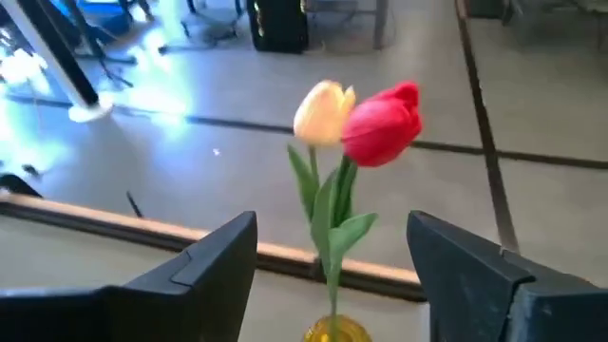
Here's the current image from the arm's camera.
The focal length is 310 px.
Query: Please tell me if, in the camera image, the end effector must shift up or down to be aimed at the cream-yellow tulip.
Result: up
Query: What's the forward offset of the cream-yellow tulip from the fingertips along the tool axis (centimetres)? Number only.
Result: 10.5
